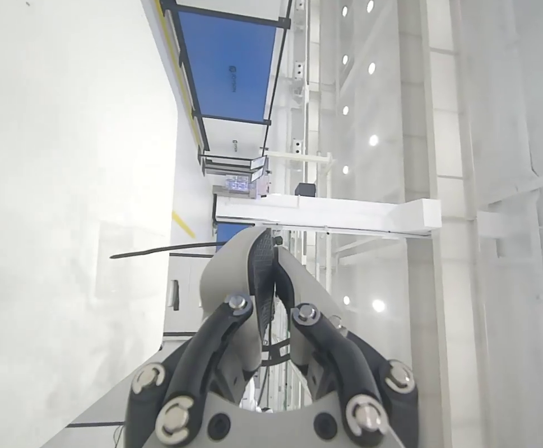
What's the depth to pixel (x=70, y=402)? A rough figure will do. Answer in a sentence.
Measured from the camera, pixel (x=70, y=402) is 0.3m away.
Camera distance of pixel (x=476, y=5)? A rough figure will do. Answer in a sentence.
In camera coordinates, pixel (x=476, y=5) has a depth of 3.7m.
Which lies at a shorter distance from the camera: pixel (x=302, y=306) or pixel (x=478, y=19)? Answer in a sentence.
In the depth comparison of pixel (x=302, y=306) and pixel (x=478, y=19), the closer one is pixel (x=302, y=306).
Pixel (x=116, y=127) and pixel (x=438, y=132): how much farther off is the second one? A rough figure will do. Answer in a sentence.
The range offset of pixel (x=438, y=132) beyond pixel (x=116, y=127) is 3.3m.
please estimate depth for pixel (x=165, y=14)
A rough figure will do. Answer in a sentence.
Relative to the camera, pixel (x=165, y=14) sits at a depth of 1.7m.
